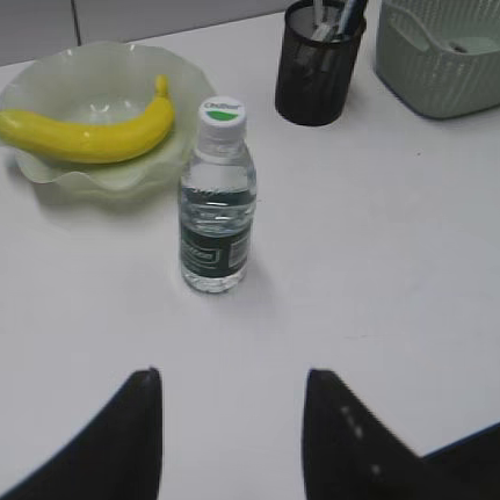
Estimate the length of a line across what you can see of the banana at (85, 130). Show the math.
Real span: about 15.9 cm
Edges: (14, 146), (173, 111)
Span in pixels = sqrt((173 - 14)^2 + (146 - 111)^2) = 163 px
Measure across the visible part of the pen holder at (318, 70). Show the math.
Real span: about 7.5 cm
Edges: (280, 55), (351, 75)
Span in pixels = sqrt((351 - 280)^2 + (75 - 55)^2) = 74 px
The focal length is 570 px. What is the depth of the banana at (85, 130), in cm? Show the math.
Depth = focal length * real span / span in pixels = 570 * 15.9 / 163 = 55.6 cm
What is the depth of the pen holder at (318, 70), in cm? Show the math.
Depth = focal length * real span / span in pixels = 570 * 7.5 / 74 = 57.8 cm
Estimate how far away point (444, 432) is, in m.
0.415
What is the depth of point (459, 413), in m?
0.424
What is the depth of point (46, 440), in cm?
40.1
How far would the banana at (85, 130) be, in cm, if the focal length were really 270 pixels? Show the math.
Depth = focal length * real span / span in pixels = 270 * 15.9 / 163 = 26.3 cm
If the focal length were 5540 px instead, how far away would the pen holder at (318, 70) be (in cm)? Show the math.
Depth = focal length * real span / span in pixels = 5540 * 7.5 / 74 = 561.5 cm
